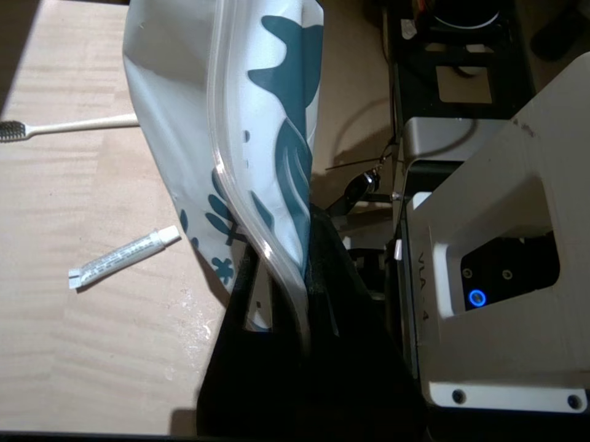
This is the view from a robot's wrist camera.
<question>What's the distance to the white toothbrush at <59, 126> from the camera position?</question>
<answer>27.3 centimeters</answer>
<question>What's the distance between the small white toothpaste tube at <126, 257> and the white toothbrush at <59, 126>?</question>
<answer>11.3 centimeters</answer>
<question>Estimate the distance between the camera and the light wooden table at <16, 307>.</question>
<answer>22.9 centimeters</answer>
<question>The small white toothpaste tube at <126, 257> is how far from the camera?</question>
<answer>24.5 centimeters</answer>
<question>Judging from the image, how far is the light wooden table at <16, 307> from pixel <107, 321>?</question>
<answer>5.6 centimeters</answer>
